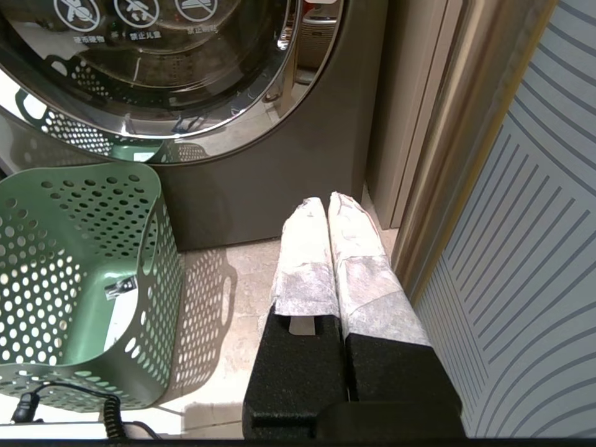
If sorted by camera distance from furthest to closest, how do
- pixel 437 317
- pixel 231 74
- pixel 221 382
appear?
1. pixel 221 382
2. pixel 231 74
3. pixel 437 317

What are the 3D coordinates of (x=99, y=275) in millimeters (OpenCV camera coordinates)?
(-448, 118, 898)

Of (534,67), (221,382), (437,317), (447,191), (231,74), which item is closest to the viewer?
(534,67)

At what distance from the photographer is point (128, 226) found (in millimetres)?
821

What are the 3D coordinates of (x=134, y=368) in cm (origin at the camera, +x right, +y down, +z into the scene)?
(-24.9, 22.1, 60.7)

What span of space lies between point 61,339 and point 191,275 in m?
0.28

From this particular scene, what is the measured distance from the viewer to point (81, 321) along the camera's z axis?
0.84 m

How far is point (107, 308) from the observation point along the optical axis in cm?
86.1

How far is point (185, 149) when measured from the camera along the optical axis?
67.2cm

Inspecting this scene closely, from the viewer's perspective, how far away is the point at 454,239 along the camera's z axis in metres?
0.38

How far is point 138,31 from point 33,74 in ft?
0.54

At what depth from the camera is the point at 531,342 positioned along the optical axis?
28.2cm

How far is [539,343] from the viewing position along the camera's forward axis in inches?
10.75

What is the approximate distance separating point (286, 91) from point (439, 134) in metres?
0.36

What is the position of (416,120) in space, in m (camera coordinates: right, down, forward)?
(0.204, -0.177, 0.693)

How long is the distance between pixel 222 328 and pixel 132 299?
21.6 centimetres

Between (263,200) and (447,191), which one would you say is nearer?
(447,191)

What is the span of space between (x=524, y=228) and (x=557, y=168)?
53 mm

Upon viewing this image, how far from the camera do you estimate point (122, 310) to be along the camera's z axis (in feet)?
2.81

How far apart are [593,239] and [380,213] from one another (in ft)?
2.38

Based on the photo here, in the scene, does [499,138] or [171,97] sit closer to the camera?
[499,138]

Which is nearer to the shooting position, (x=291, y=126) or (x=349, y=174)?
(x=291, y=126)

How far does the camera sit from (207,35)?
0.55 meters
